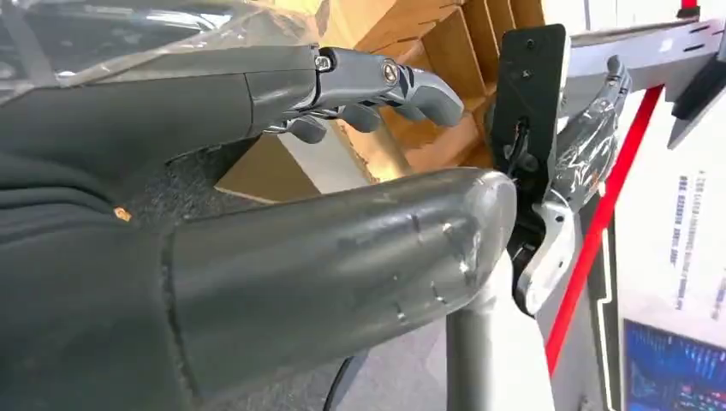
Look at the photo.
**Point to any tray, then give the depth in inches. (Use "N/A" if it's out of view.)**
(429, 51), 15 inches

**From where this photo was taken, how far away is the spot at pixel (431, 144)? Round it. Tell me briefly.**
The z-distance from the camera to the spot at pixel (431, 144) is 17 inches.

**Please tell me the depth of the spot at pixel (465, 34) as seen from the camera. Round it. Tell me briefly.**
In this image, the depth of the spot at pixel (465, 34) is roughly 14 inches.

